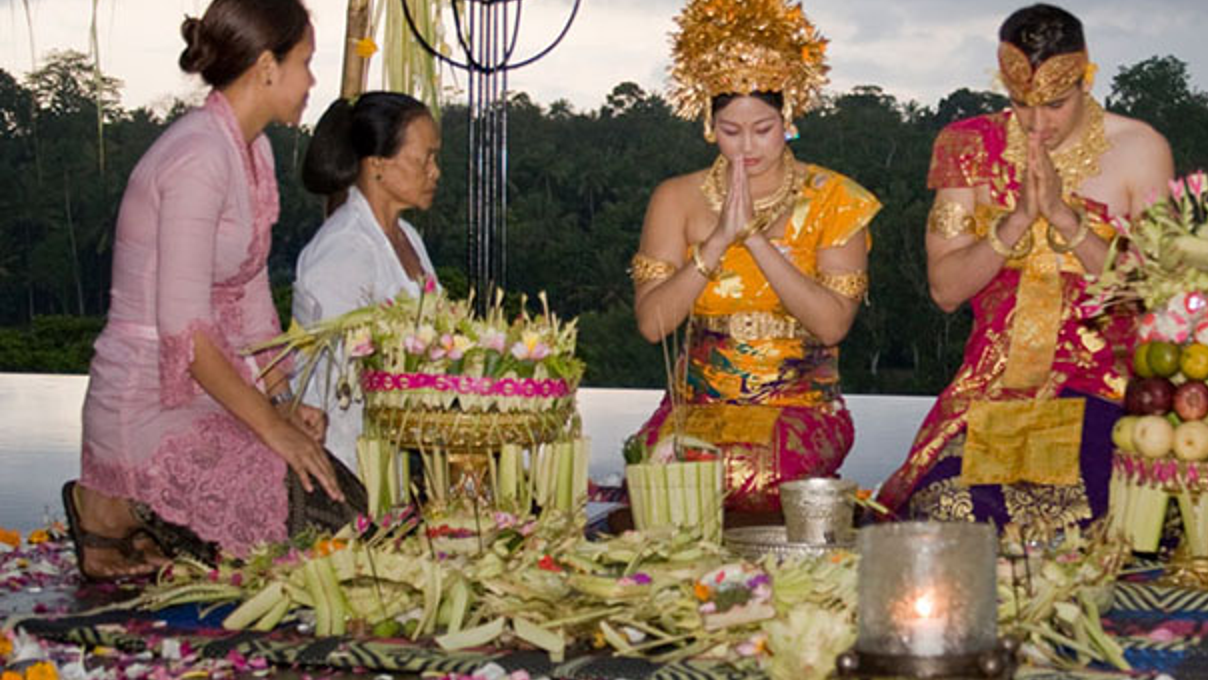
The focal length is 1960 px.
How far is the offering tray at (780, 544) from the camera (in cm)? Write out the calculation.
Opposite edges: (725, 546), (850, 542)
True size ≈ 25.5 cm
Size in pixels = sqrt((850 - 725)^2 + (546 - 542)^2) = 125 px
Depth = focal length * true size / size in pixels = 1960 * 25.5 / 125 = 399.8 cm
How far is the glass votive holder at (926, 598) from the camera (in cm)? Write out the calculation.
Opposite edges: (856, 589), (997, 589)
True size ≈ 17.0 cm
Size in pixels = 997 - 856 = 141 px
Depth = focal length * true size / size in pixels = 1960 * 17.0 / 141 = 236.3 cm
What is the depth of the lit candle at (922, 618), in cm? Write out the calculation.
Opposite edges: (926, 590), (926, 656)
True size ≈ 8.0 cm
Size in pixels = 656 - 590 = 66 px
Depth = focal length * true size / size in pixels = 1960 * 8.0 / 66 = 237.6 cm
